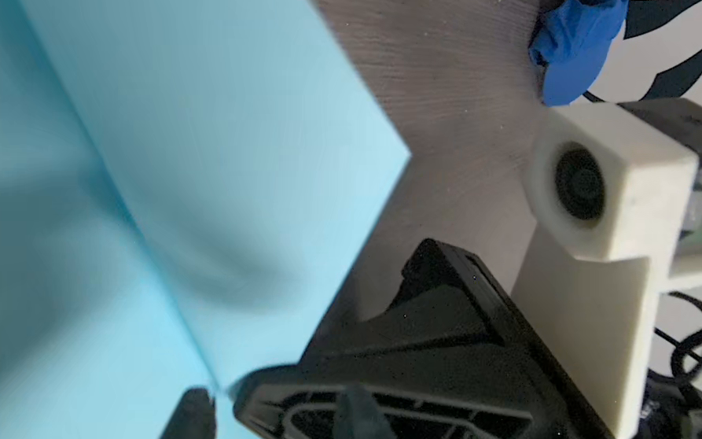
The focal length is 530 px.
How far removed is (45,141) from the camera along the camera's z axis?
0.085 meters

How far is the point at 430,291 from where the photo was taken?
7.40 inches

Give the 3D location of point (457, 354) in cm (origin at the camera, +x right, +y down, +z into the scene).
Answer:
(2.8, 3.4, 16.6)

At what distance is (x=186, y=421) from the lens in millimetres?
86

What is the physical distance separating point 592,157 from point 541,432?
2.80 inches

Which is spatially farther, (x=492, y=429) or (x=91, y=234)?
(x=492, y=429)

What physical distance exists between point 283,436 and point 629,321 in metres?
0.096

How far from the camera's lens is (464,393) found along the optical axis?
6.11 inches

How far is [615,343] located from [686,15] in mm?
578

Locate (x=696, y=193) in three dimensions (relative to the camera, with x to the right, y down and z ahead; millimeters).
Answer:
(79, -8, 139)

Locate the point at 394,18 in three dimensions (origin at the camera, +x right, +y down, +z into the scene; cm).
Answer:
(1.6, -7.1, 19.4)

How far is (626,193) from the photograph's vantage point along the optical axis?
5.25 inches

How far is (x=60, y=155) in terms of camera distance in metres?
0.089

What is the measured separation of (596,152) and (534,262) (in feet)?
0.187

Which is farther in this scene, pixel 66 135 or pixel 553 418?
pixel 553 418

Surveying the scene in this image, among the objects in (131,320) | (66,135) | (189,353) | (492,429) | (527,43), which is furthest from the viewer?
(527,43)

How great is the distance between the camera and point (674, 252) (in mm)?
144

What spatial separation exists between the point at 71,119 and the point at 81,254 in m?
0.026

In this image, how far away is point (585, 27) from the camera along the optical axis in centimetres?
38.4

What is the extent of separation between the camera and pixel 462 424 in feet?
0.523

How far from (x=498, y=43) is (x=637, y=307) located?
8.13 inches

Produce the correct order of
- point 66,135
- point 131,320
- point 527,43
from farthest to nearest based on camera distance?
point 527,43 → point 131,320 → point 66,135
